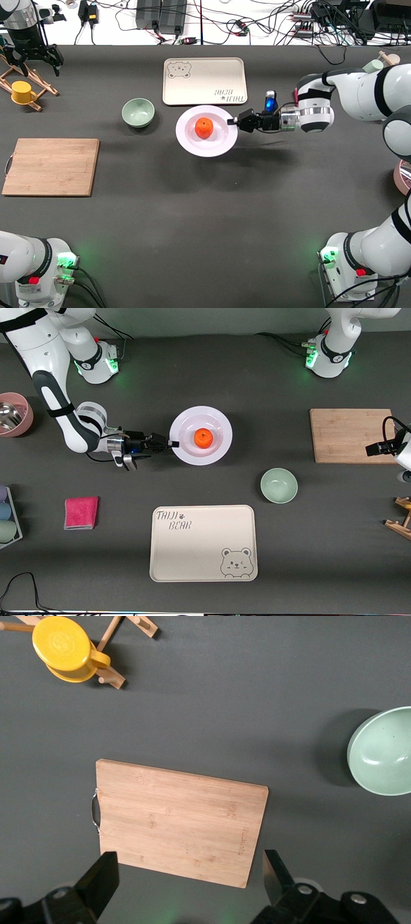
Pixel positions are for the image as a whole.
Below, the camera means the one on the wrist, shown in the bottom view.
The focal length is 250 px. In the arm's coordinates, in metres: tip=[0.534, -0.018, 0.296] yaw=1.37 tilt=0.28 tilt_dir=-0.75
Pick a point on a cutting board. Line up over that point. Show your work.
Cutting board: at (178, 821)
Where the gripper would land: (226, 753)
Offset right in the image: about -0.093 m
Offset up in the image: about -0.138 m
Image right, in the arm's axes = (cos(yaw), sin(yaw)) = (cos(1.37), sin(1.37)) = (0.199, 0.980)
Image up, in the arm's axes = (-sin(yaw), cos(yaw)) = (-0.980, 0.199)
Move = offset right * image right + offset up * image up = -0.093 * (0.199, 0.980) + (-0.138) * (-0.980, 0.199) = (0.117, -0.119) m
Goal = tip + move = (0.534, -0.018) + (0.117, -0.119) = (0.651, -0.137) m
Length of the move = sqrt(0.117^2 + (-0.119)^2) = 0.167 m
Lined up before moving (within 0.02 m)? 0.167 >= 0.02, so no
